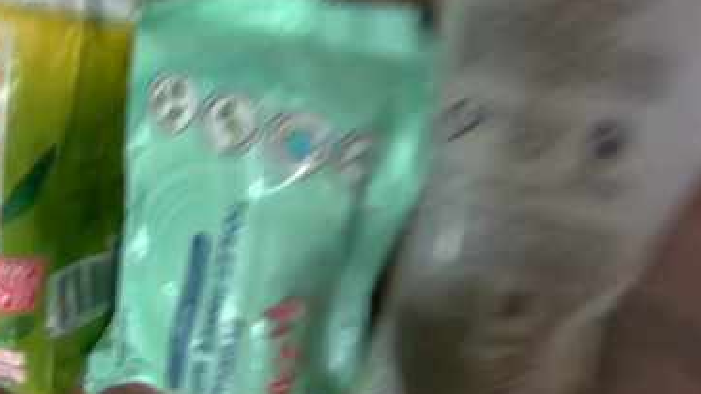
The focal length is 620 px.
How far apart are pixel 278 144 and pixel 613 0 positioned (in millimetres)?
66

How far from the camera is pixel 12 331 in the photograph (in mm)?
150

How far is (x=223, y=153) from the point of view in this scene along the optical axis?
13.6 centimetres

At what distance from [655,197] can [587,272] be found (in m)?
0.019

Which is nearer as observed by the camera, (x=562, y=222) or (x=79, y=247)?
(x=562, y=222)

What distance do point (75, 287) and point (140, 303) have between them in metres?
0.024

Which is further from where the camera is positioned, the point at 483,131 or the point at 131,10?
the point at 131,10

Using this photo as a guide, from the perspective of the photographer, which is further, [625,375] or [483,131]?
[625,375]

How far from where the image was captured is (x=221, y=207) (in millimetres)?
139

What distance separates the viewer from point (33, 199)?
0.468 feet

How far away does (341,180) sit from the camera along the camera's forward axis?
128 millimetres

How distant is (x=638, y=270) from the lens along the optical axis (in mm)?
139

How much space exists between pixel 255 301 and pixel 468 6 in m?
0.075

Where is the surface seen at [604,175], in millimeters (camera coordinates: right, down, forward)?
(46, -4, 124)

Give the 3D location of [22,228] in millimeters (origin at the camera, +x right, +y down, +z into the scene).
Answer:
(-81, 8, 143)

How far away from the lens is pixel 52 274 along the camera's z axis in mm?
153

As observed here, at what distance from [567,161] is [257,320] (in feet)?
0.236

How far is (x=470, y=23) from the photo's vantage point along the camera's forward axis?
121mm

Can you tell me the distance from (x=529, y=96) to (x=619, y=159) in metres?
0.021

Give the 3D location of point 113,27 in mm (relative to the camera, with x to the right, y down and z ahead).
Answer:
(-57, -41, 144)

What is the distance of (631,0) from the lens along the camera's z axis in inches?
4.60
